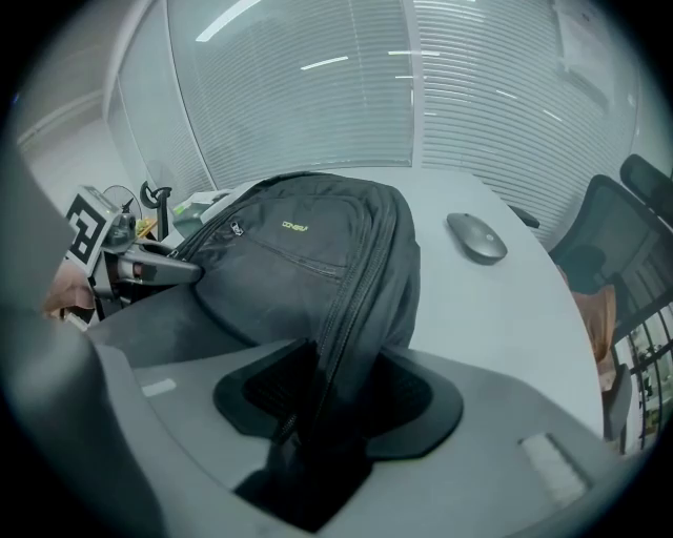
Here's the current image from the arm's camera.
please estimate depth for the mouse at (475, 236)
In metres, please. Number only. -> 0.155
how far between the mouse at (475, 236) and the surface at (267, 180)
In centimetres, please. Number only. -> 30.7
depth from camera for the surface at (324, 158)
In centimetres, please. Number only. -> 53.4
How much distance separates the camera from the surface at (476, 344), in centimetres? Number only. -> 9.7
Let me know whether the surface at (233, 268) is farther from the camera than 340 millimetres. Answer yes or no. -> No.
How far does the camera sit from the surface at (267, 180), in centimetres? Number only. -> 22.5
